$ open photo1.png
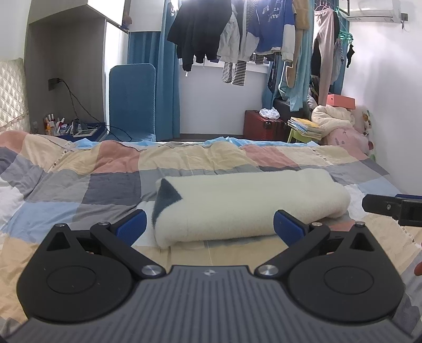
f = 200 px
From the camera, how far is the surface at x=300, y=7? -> About 110 cm from the camera.
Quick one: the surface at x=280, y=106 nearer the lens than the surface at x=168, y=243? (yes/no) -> no
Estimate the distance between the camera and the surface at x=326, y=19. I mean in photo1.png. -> I'd say 118 cm.
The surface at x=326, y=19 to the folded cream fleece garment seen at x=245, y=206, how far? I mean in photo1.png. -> Somewhere around 188 cm.
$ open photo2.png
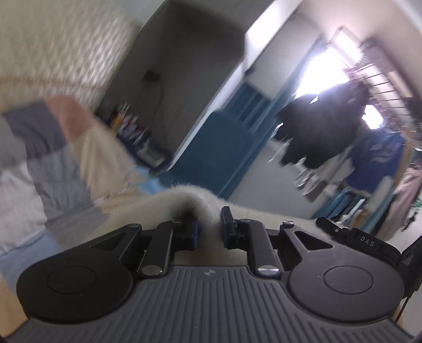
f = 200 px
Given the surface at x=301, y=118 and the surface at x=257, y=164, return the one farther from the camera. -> The surface at x=257, y=164, I'd say.
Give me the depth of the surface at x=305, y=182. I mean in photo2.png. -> The surface at x=305, y=182 sits about 184 cm away.
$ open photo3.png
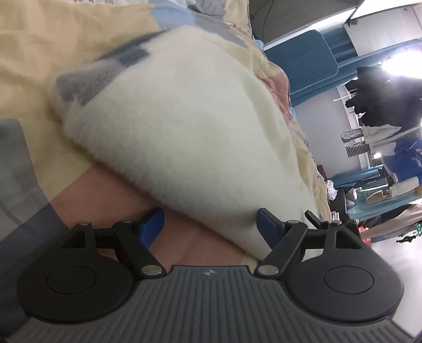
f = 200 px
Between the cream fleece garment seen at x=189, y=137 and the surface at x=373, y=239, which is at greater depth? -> The surface at x=373, y=239.
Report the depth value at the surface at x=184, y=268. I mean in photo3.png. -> Roughly 6 cm from the viewpoint.
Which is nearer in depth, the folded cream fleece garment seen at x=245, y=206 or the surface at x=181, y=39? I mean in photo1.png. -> Looks like the folded cream fleece garment seen at x=245, y=206.
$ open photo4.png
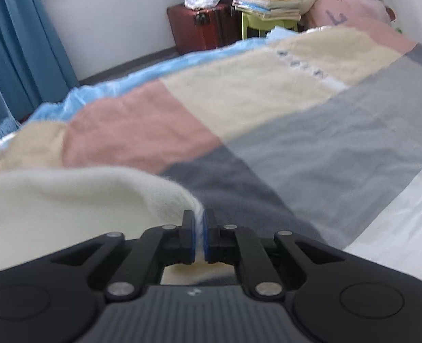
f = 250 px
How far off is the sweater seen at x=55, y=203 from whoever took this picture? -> Its depth is about 22 cm.
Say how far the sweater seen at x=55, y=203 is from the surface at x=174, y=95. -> Looks like 21 cm.
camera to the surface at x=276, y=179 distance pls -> Its depth is about 22 cm.
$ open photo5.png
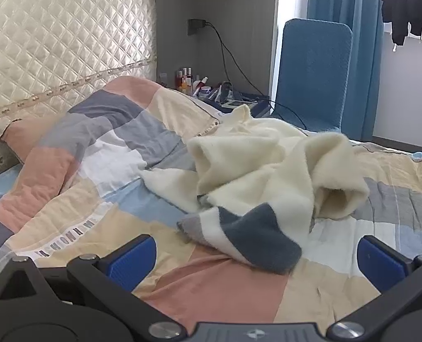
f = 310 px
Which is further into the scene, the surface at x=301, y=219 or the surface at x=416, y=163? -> Probably the surface at x=416, y=163.
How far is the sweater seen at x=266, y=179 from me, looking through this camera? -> 62 cm.
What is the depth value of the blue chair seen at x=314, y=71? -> It's 149 cm away.
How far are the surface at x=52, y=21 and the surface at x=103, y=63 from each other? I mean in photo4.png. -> I get 57 cm.
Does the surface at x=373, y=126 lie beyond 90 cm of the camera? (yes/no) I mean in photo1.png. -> yes
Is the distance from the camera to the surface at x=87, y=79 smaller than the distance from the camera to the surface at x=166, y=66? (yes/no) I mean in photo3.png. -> yes
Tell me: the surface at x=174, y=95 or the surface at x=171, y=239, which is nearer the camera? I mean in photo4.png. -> The nearer one is the surface at x=171, y=239.
